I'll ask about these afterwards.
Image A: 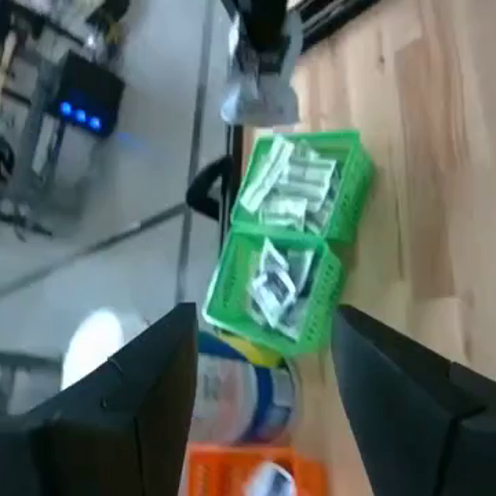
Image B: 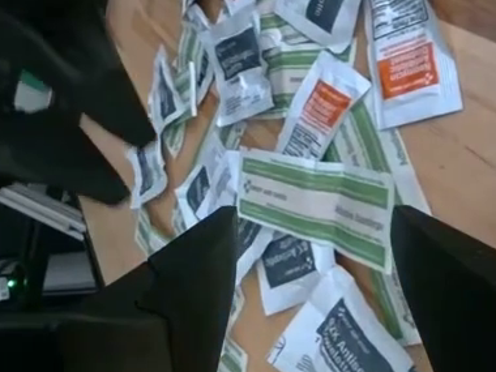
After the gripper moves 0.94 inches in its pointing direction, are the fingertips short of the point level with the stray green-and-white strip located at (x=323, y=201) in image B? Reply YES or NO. YES
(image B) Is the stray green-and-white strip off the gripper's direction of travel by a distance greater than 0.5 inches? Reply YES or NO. YES
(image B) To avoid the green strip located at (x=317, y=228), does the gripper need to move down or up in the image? up
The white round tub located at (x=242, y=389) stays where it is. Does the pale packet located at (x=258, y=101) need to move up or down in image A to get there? down
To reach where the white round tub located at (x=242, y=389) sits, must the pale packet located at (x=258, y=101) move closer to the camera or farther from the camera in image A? farther
